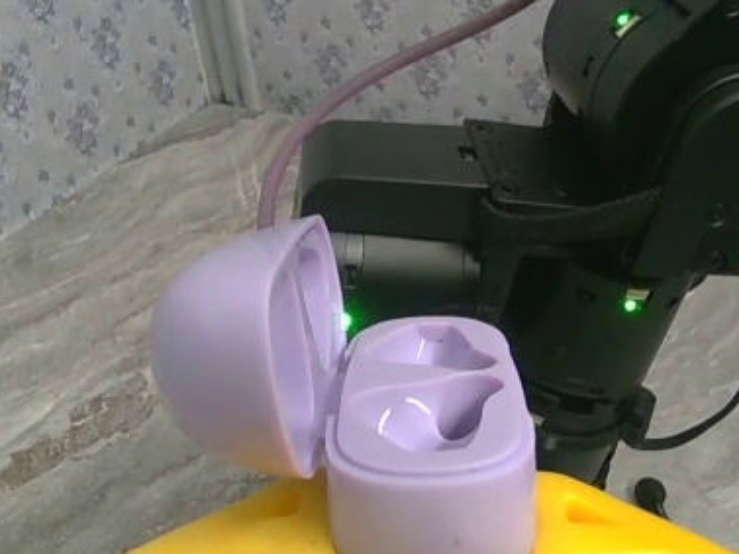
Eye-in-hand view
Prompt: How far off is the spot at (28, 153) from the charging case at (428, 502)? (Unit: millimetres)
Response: 707

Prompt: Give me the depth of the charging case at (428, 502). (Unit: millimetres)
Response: 66

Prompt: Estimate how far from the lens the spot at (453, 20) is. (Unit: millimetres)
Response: 733

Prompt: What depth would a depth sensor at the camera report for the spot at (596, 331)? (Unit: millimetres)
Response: 230

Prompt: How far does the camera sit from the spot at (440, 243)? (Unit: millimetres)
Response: 218

